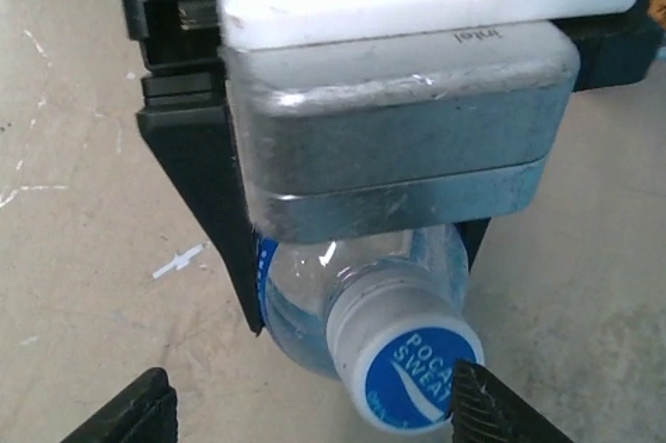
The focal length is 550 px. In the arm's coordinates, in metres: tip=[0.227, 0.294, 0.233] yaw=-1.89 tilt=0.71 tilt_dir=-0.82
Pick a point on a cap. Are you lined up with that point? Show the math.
Cap: pixel (397, 339)
Where the gripper would land, going straight down: (161, 312)
Offset right in the picture ≈ 0.021 m
Offset up in the picture ≈ 0.008 m, after correcting for the viewing angle (in raw pixels, the point is below the landing spot)
Picture right, in the arm's axes = (cos(yaw), sin(yaw)) = (cos(-1.89), sin(-1.89)) = (-0.314, -0.949)
Picture up, in the arm's axes = (-sin(yaw), cos(yaw)) = (0.949, -0.314)
Move = offset right · picture right + offset up · picture up = 0.021 · (-0.314, -0.949) + 0.008 · (0.949, -0.314) = (0.001, -0.022) m
New position = tip + move = (0.227, 0.294) + (0.001, -0.022) = (0.228, 0.272) m
Distance to move = √(0.001² + (-0.022)²) = 0.022 m
Lined up (within 0.02 m)? 0.022 ≥ 0.02, so no
